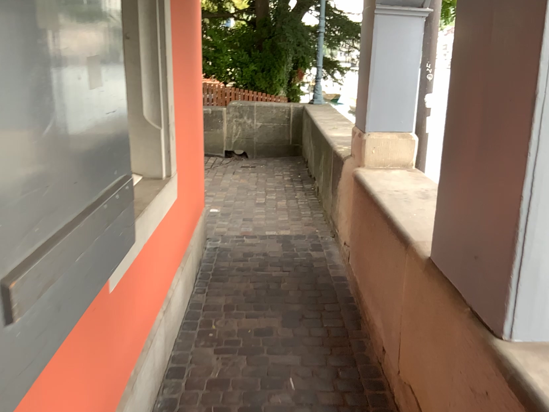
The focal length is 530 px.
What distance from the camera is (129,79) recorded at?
7.84ft

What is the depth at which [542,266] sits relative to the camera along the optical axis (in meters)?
1.29

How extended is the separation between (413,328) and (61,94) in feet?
4.75

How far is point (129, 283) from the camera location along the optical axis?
1828 mm

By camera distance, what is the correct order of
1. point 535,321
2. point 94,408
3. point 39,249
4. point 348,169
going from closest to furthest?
1. point 39,249
2. point 535,321
3. point 94,408
4. point 348,169

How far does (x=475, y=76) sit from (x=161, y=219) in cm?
140

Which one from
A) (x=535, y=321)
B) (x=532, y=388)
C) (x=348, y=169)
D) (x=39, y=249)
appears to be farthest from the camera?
(x=348, y=169)

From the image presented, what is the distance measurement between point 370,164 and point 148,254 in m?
1.76

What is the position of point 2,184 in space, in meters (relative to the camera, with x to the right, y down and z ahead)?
(-0.42, -0.03, 0.82)

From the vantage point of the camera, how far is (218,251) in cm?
382

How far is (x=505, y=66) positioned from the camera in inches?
50.9

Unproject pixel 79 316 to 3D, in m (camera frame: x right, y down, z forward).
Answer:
(-0.44, 0.25, 1.20)

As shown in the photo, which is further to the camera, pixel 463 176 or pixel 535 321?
pixel 463 176

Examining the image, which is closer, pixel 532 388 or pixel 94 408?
pixel 532 388

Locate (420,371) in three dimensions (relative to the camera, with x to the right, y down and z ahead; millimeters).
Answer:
(504, 569, 1832)

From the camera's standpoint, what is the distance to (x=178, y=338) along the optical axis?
2.63 meters

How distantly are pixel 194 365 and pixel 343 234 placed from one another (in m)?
1.71

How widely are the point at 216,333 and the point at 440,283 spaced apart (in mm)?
1384

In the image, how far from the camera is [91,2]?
1237mm

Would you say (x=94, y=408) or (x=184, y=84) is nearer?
(x=94, y=408)

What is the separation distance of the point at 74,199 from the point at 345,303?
2.19 m

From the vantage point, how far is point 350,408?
2.15 metres

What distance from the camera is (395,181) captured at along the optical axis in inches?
118
